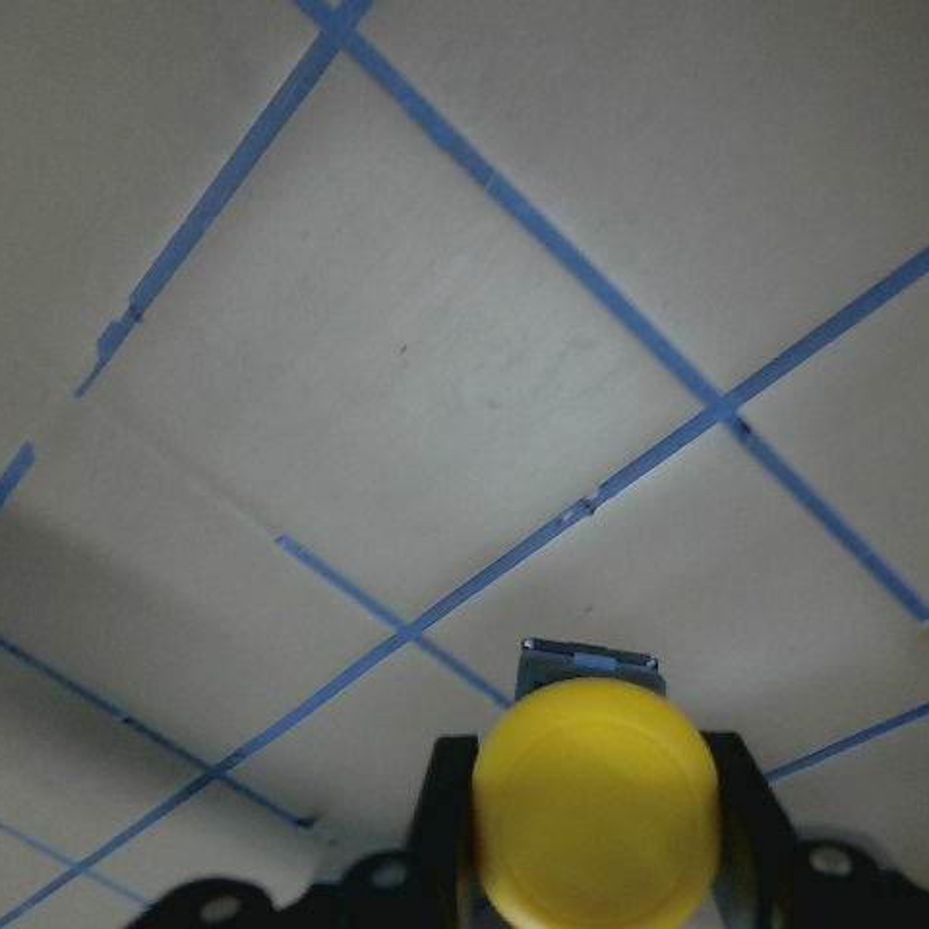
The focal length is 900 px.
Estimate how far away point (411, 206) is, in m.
0.402
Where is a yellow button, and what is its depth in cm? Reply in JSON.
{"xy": [595, 779], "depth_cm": 14.0}
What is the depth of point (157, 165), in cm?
40.6
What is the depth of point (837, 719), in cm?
56.7
